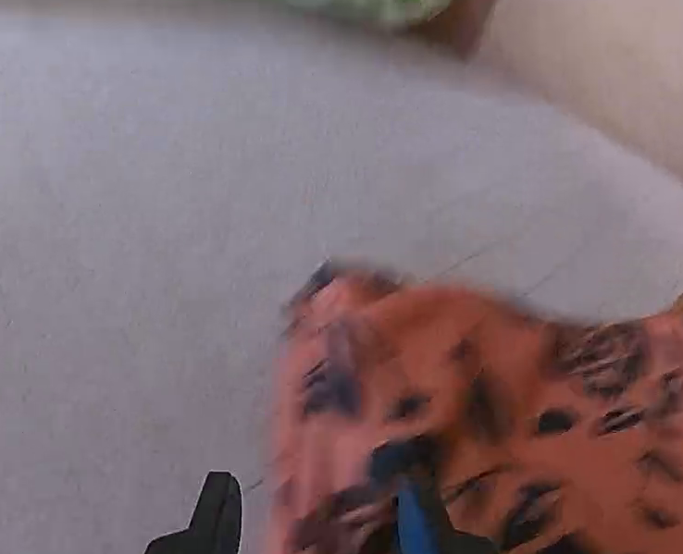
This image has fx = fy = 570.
Length of the straight line joining the peach bolster @ (x=669, y=76) and the spot at pixel (x=116, y=343)? Roughly is fine. 26 inches
Length of the straight line joining the spot at pixel (x=590, y=43) and the spot at pixel (x=91, y=381)? Roughly is fine. 23 inches
Length of the straight line joining the spot at pixel (x=598, y=93) and the spot at pixel (x=7, y=461)? Roughly is fine. 25 inches
Length of the straight line joining the spot at pixel (x=34, y=498) and the spot at pixel (x=0, y=381)? Roughly is fine. 2 inches
Which object, the spot at pixel (x=91, y=381) or the peach bolster @ (x=669, y=76), has more distance to the camera? The peach bolster @ (x=669, y=76)
Depth estimate for the spot at pixel (x=34, y=498), please. Roughly is fine. 6 inches
Estimate the camera's range to the spot at pixel (x=598, y=93). Roughly is fine. 23 inches
